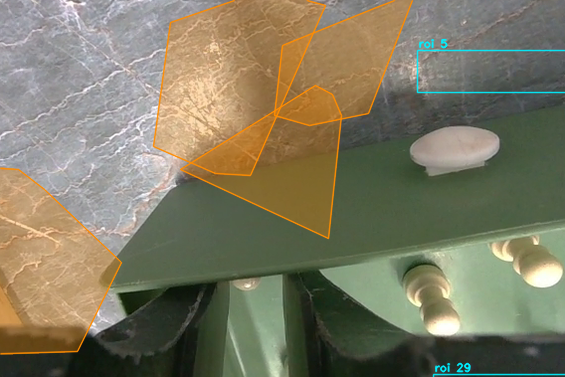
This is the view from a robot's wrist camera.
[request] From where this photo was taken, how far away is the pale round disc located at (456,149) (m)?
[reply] 0.109 meters.
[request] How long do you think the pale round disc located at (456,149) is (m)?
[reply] 0.022 meters.
